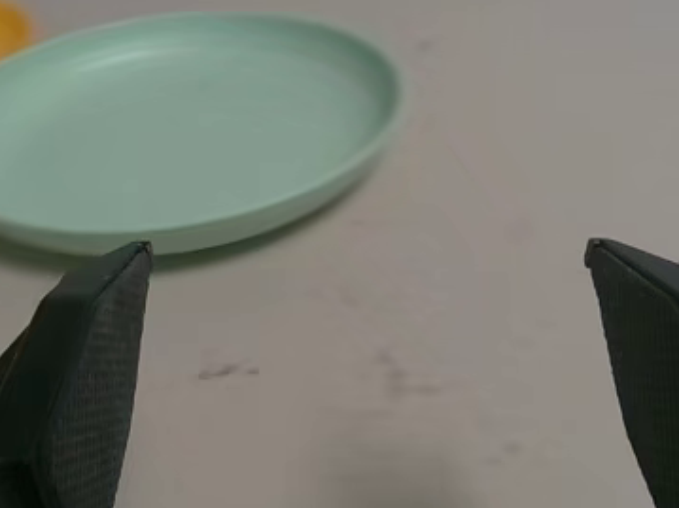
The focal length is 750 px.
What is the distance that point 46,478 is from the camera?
0.080 metres

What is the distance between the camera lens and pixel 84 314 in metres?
0.097

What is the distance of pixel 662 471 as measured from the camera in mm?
101

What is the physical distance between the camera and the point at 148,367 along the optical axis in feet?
0.699

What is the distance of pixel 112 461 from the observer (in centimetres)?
10.2

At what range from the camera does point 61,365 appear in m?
0.089

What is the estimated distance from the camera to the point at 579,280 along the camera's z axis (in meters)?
0.237

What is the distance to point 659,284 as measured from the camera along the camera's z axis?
0.104 metres
